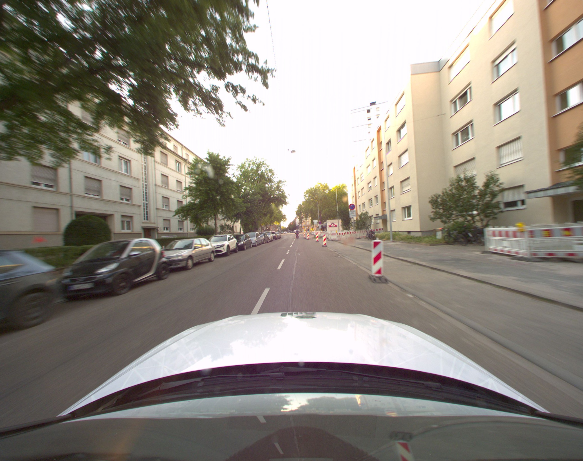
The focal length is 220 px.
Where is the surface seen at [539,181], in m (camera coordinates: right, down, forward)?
(12.99, -2.50, 11.60)

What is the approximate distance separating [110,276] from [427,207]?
72.0 ft

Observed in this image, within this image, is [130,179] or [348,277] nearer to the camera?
[348,277]

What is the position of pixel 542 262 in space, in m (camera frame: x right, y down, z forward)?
(7.69, 1.03, 6.78)

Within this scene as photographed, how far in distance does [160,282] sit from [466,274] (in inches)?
367

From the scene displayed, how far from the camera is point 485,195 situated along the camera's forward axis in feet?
42.4

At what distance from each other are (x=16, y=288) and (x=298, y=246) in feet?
58.4

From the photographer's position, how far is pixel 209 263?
1156cm

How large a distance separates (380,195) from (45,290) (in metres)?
31.9

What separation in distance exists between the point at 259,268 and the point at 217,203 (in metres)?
16.4

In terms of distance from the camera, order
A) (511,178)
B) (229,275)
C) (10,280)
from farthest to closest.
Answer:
(511,178) > (229,275) > (10,280)

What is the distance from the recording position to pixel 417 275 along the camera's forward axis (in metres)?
6.61

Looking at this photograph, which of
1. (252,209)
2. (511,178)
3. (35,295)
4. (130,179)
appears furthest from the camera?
(252,209)

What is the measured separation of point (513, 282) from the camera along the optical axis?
5056mm

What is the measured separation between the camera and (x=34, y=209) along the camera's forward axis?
14984 millimetres

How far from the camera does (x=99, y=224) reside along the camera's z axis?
13.1 metres

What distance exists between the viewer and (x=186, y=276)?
8.13 meters

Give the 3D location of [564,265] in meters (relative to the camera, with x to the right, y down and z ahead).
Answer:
(7.78, 1.02, 6.31)

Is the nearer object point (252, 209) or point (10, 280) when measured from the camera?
point (10, 280)

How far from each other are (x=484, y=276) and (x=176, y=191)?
35443 millimetres

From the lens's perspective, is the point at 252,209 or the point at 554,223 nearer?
the point at 554,223

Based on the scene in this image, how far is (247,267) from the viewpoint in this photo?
933 cm

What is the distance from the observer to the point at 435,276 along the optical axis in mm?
6410
